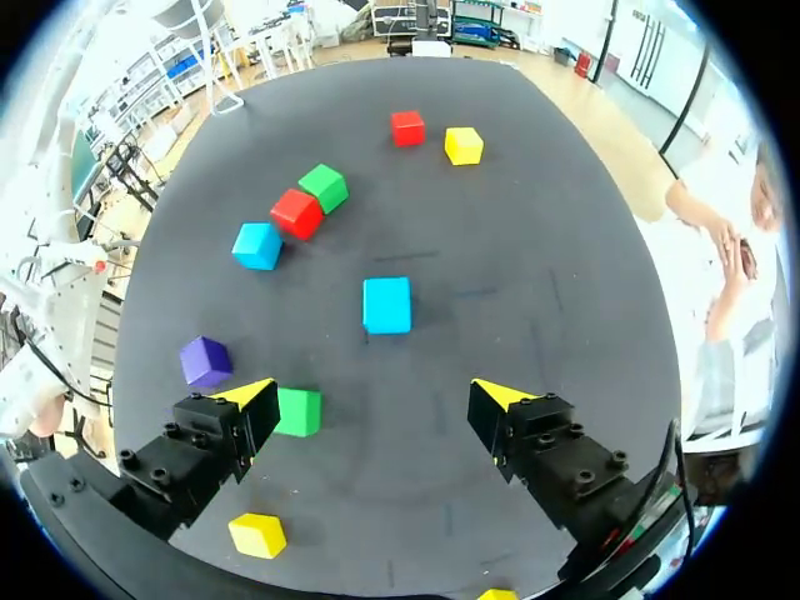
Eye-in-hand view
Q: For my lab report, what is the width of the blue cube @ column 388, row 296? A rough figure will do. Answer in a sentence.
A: The real width of the blue cube @ column 388, row 296 is roughly 3cm.
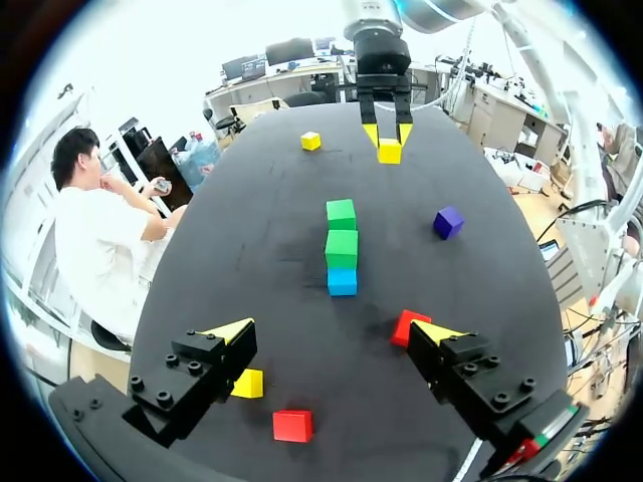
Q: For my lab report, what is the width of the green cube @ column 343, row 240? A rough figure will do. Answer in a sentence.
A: The real width of the green cube @ column 343, row 240 is roughly 3cm.
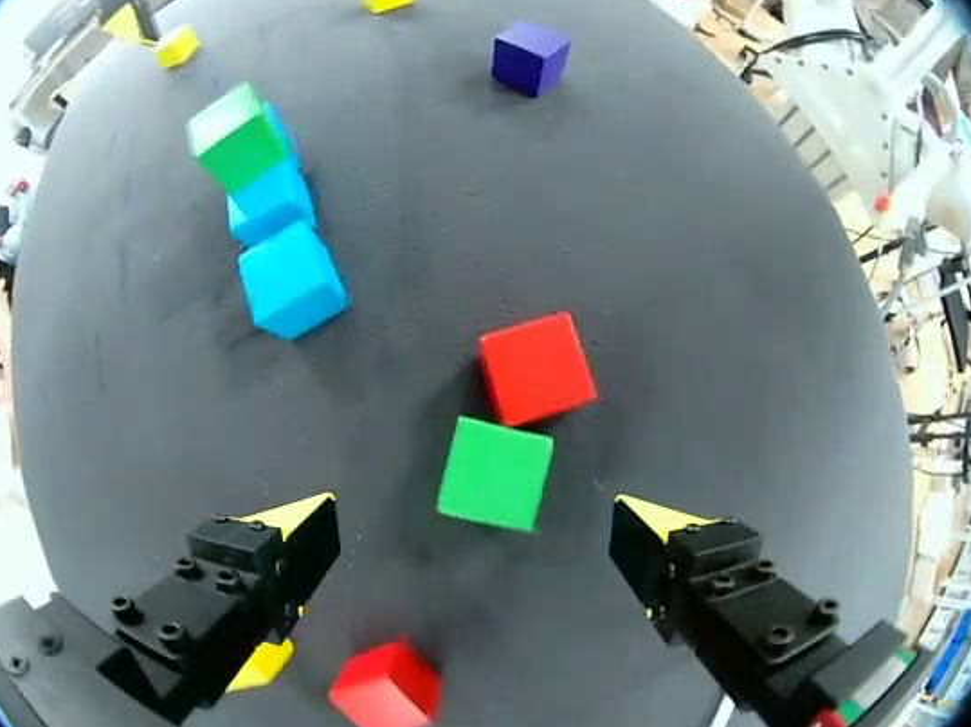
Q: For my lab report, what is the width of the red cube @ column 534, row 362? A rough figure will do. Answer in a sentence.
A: The real width of the red cube @ column 534, row 362 is roughly 3cm.
